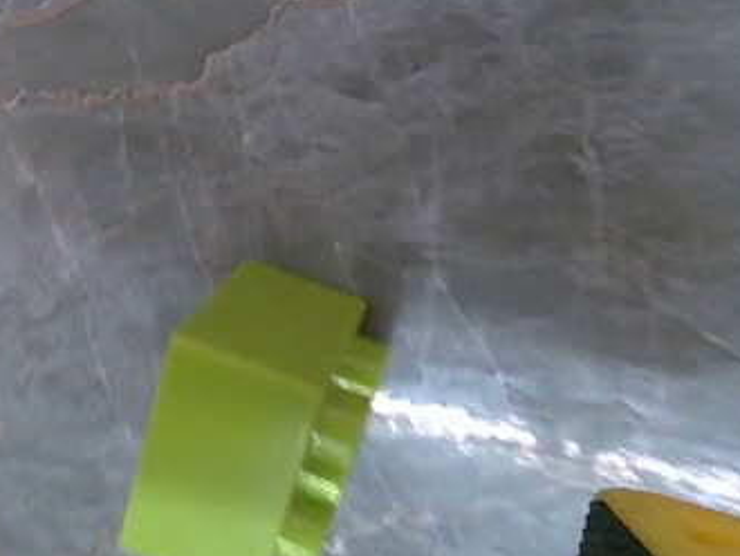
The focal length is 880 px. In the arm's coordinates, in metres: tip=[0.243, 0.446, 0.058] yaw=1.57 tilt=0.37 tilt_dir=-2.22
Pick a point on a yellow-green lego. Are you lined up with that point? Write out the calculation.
Yellow-green lego: at (245, 431)
Going straight down, the gripper lands at: (301, 485)
Error right in the image ≈ -0.007 m
Error up in the image ≈ 0.006 m
Image right, in the arm's axes = (cos(yaw), sin(yaw)) = (cos(1.57), sin(1.57)) = (0.001, 1.000)
Image up, in the arm's axes = (-sin(yaw), cos(yaw)) = (-1.000, 0.001)
Move = error right × image right + error up × image up = -0.007 × (0.001, 1.000) + 0.006 × (-1.000, 0.001) = (-0.006, -0.007) m
Target = tip + move = (0.243, 0.446) + (-0.006, -0.007) = (0.237, 0.439) m
Distance to move = √((-0.006)² + (-0.007)²) = 0.009 m
Lined up (within 0.02 m)? 0.009 < 0.02, so yes
